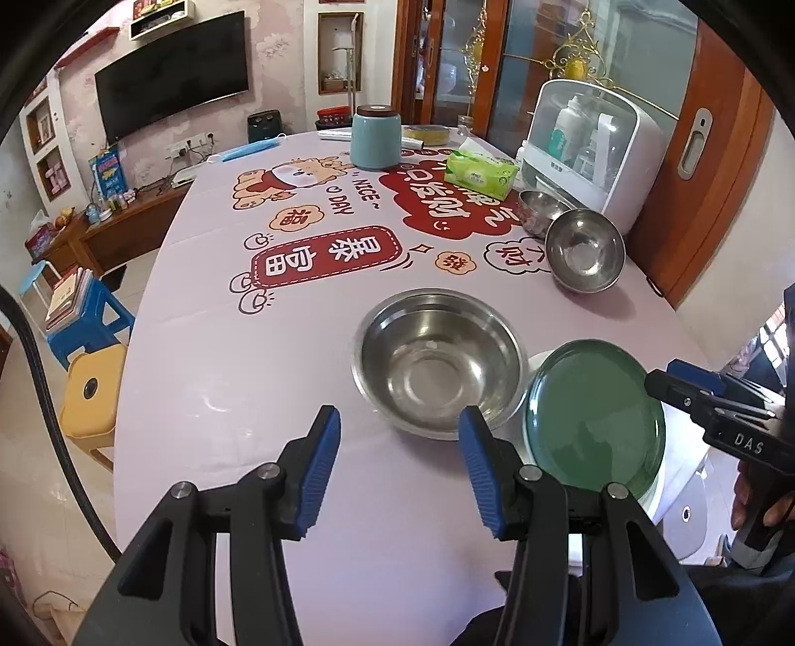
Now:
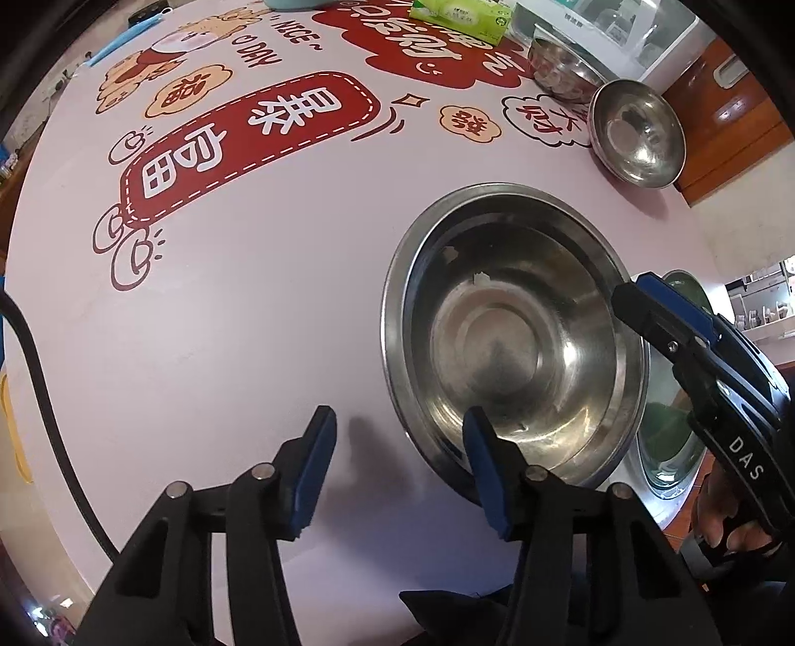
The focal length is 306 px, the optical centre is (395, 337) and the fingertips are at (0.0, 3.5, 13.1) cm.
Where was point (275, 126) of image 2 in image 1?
[342, 256]
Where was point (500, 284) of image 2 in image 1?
[443, 349]
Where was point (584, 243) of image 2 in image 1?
[494, 327]
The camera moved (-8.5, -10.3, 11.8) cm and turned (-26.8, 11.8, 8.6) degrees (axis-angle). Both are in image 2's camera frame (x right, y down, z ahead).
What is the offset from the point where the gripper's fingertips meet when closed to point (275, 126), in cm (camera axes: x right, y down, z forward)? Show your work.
Same point in image 1: (342, 256)
Lens distortion: too large to triangulate
Depth ≈ 16.6 cm
Right of the camera ≈ -8.5 cm
Down from the camera ≈ -14.9 cm
Offset = (right, down, depth) − fingertips = (-8.5, -14.9, 16.6) − (0.0, 3.5, 13.1) = (-8.5, -18.4, 3.5) cm
Is that point where the fingertips would close? no
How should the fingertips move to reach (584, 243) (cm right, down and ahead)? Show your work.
Same point in image 1: (494, 327)
Lens distortion: too large to triangulate
Depth ≈ 14.2 cm
Right of the camera ≈ 10.5 cm
Down from the camera ≈ -5.3 cm
Offset = (right, down, depth) − fingertips = (10.5, -5.3, 14.2) − (0.0, 3.5, 13.1) = (10.5, -8.8, 1.1) cm
Is that point where the fingertips would close? no
